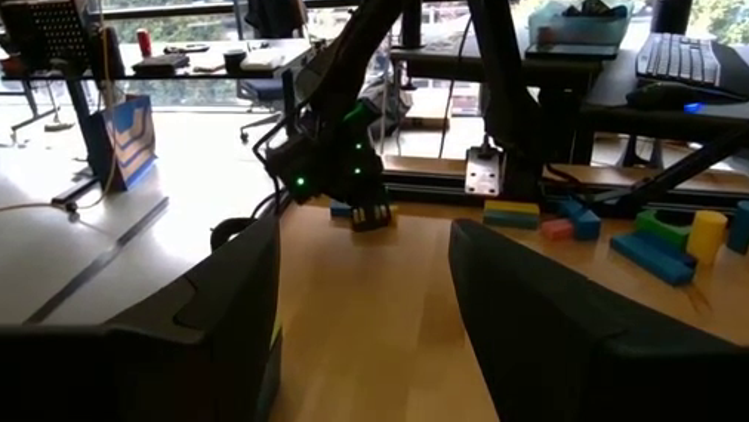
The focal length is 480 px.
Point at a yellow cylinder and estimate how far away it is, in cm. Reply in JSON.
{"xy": [708, 231], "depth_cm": 56.9}
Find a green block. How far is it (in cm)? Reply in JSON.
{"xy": [675, 234], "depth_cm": 59.4}
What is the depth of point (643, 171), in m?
0.77
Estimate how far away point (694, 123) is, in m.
0.83
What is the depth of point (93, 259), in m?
2.25
